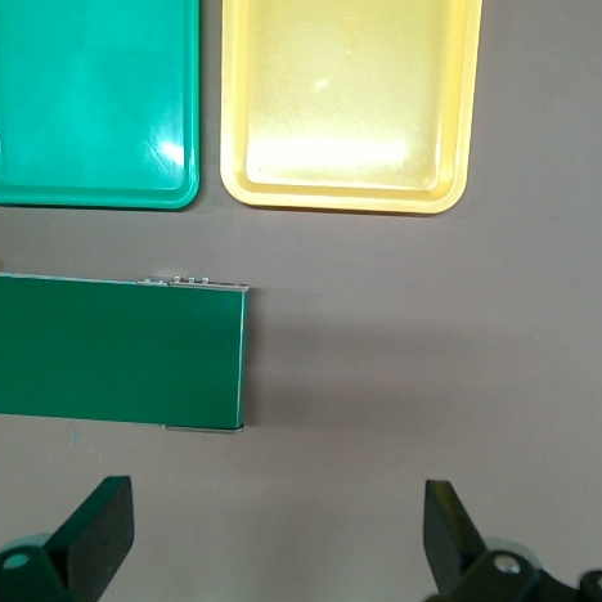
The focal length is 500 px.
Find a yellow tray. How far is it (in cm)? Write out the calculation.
Position in the image: (347, 95)
Edge pixels: (223, 102), (471, 107)
Size in the image = √((471 − 223)² + (107 − 102)²) = 248 px
Actual size ≈ 26.4 cm
Distance = focal length × actual size / size in the image = 500 × 26.4 / 248 = 53.2 cm
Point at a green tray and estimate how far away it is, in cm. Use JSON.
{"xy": [79, 89], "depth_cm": 54.1}
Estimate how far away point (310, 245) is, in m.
0.571
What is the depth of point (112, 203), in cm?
54.2
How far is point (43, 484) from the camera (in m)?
0.616
